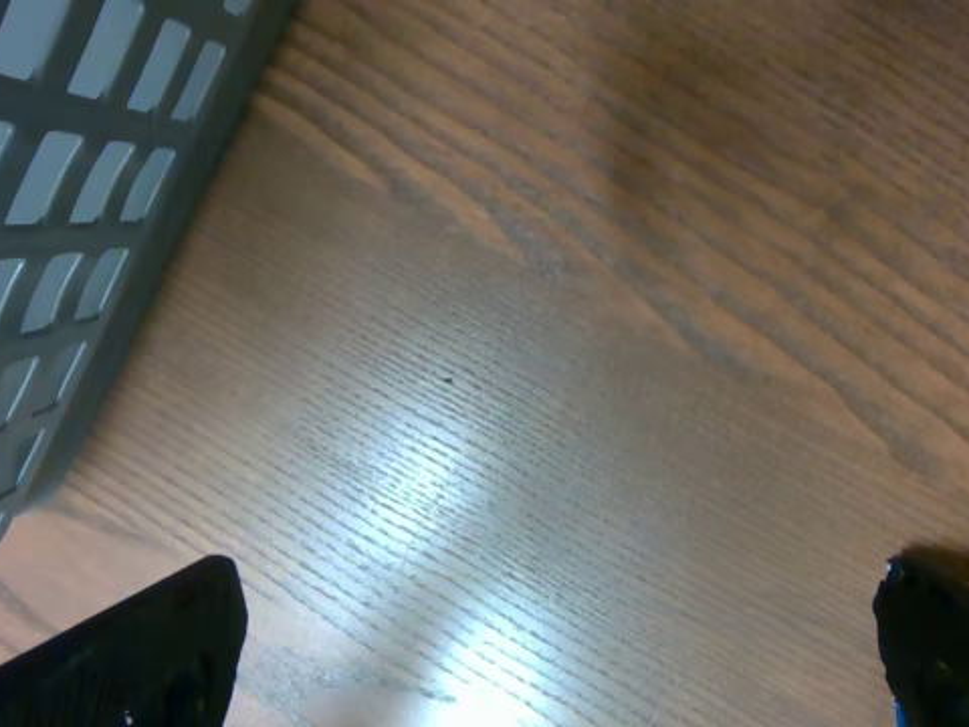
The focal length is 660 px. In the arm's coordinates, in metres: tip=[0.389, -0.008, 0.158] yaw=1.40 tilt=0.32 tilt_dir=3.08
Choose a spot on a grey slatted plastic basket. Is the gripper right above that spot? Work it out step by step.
Grey slatted plastic basket: at (75, 97)
Going straight down, the gripper lands at: (566, 392)
Offset right in the image ≈ -0.114 m
Offset up in the image ≈ 0.087 m
Image right, in the arm's axes = (cos(yaw), sin(yaw)) = (cos(1.40), sin(1.40)) = (0.170, 0.985)
Image up, in the arm's axes = (-sin(yaw), cos(yaw)) = (-0.985, 0.170)
Move = offset right × image right + offset up × image up = -0.114 × (0.170, 0.985) + 0.087 × (-0.985, 0.170) = (-0.105, -0.098) m
New position = tip + move = (0.389, -0.008) + (-0.105, -0.098) = (0.284, -0.106) m
Distance to move = √((-0.105)² + (-0.098)²) = 0.144 m
Lined up (within 0.02 m)? 0.144 ≥ 0.02, so no
